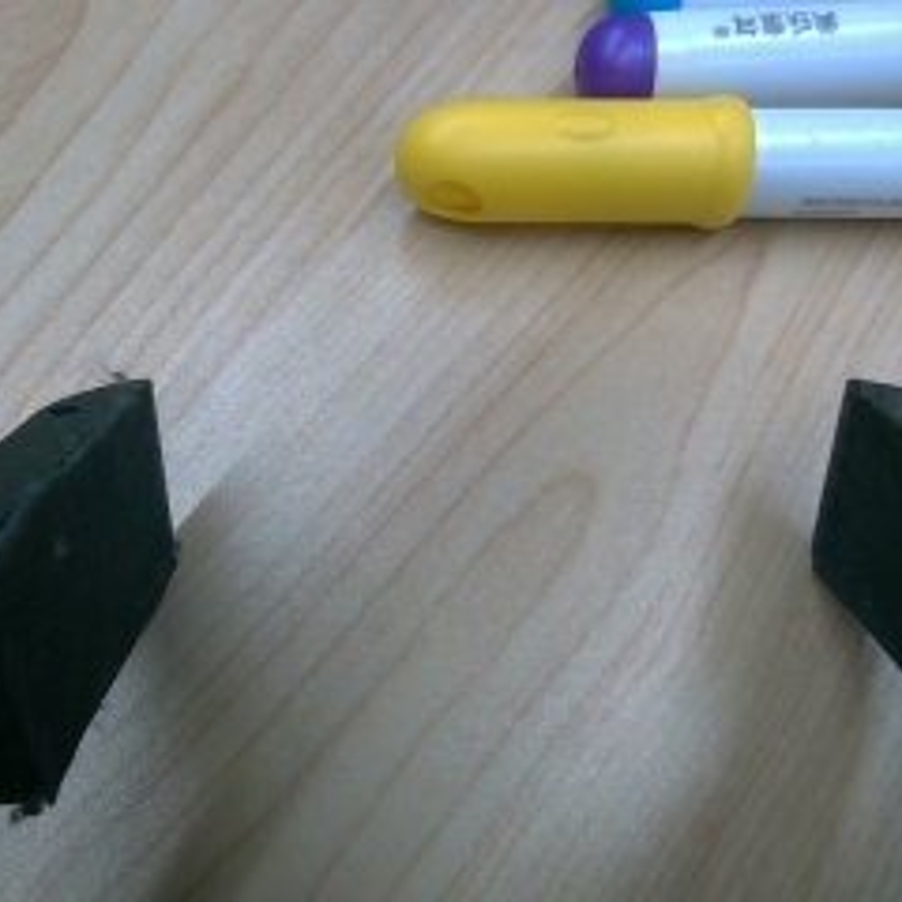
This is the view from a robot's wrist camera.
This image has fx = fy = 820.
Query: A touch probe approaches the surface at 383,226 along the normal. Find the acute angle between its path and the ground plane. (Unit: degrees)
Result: 90°
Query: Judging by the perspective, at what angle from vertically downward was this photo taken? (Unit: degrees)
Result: 24°
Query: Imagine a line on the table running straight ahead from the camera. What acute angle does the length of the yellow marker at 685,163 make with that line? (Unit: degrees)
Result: 87°
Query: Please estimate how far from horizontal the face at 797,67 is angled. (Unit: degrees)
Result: 39°
